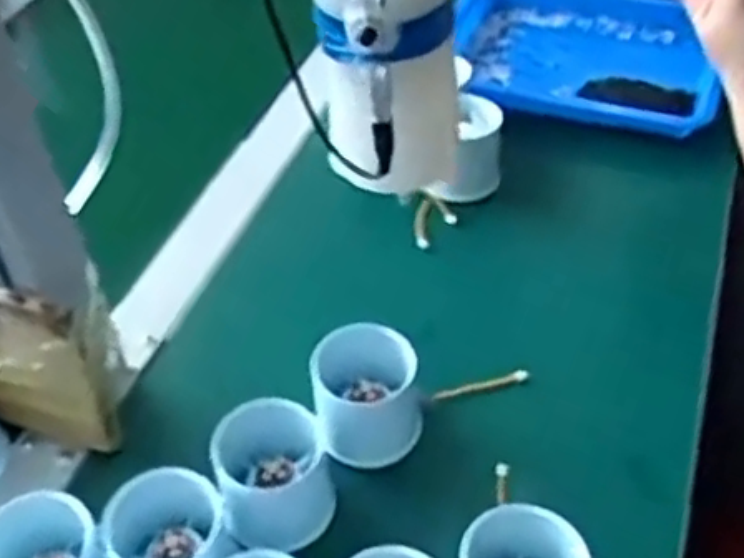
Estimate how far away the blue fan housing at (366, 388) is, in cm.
49.0
